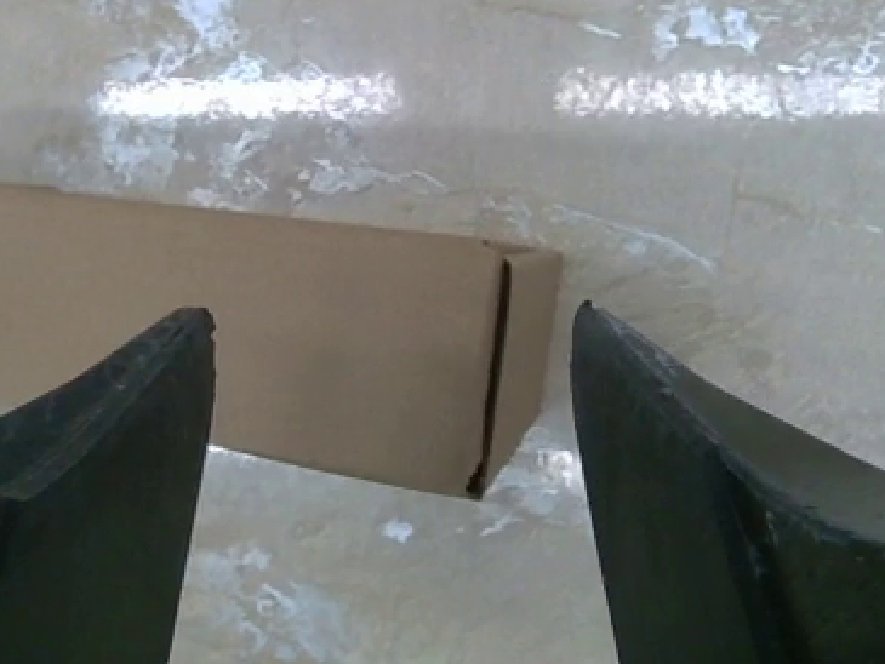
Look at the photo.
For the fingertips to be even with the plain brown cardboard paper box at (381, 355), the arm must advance 2.3 cm.
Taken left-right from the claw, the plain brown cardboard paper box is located 0.2 cm left.
